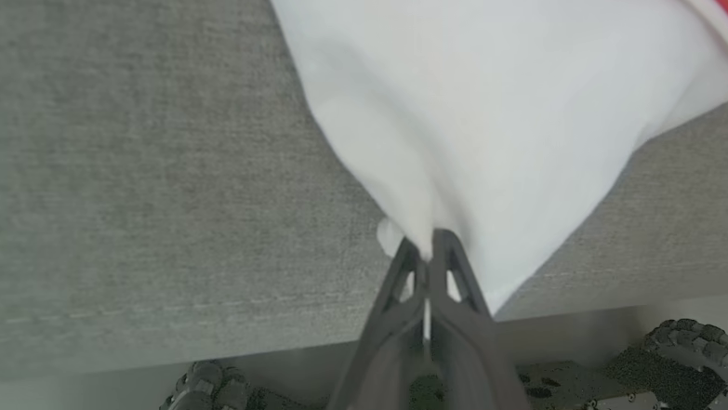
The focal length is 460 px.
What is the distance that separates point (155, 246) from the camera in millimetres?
112

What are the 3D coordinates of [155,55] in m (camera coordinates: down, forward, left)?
(-0.029, 0.093, 0.041)

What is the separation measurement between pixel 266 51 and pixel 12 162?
0.177ft

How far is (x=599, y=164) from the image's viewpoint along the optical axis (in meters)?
0.113

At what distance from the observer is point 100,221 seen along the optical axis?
10.6cm

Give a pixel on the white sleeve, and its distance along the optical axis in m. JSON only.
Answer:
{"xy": [481, 79], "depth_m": 0.101}

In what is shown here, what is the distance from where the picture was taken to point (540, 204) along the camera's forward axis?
4.44 inches

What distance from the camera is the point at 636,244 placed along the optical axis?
0.493 ft

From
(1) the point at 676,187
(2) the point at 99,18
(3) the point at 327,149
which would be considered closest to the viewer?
(2) the point at 99,18

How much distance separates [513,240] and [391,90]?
4.9 centimetres

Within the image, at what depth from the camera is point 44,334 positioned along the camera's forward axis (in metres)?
0.117

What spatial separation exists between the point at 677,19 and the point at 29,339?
0.175 m

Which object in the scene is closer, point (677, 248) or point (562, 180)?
point (562, 180)

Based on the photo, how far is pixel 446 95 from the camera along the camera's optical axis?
3.97 inches

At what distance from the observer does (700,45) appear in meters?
0.103

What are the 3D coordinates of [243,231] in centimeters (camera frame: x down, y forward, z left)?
(0.6, 11.5, 2.9)

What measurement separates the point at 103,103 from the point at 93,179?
17 millimetres
